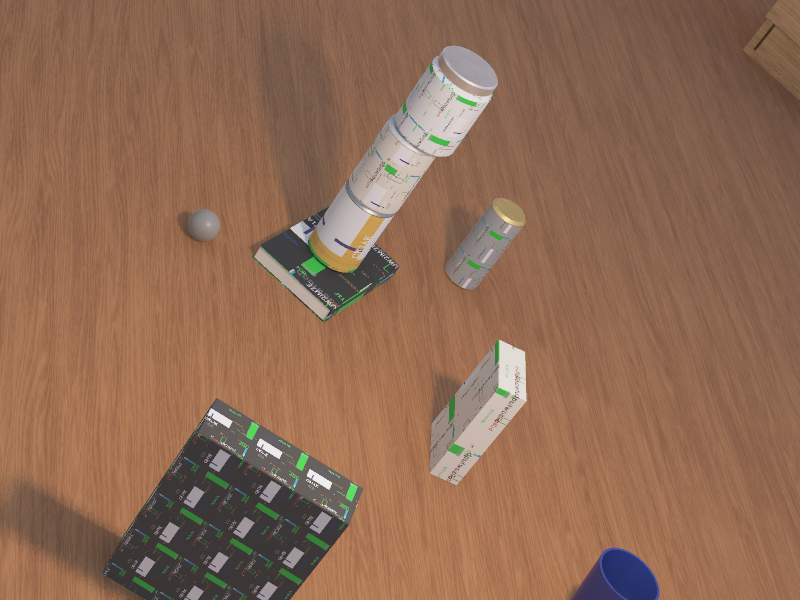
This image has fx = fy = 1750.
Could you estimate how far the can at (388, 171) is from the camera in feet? 7.0 ft
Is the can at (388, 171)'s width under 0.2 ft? no
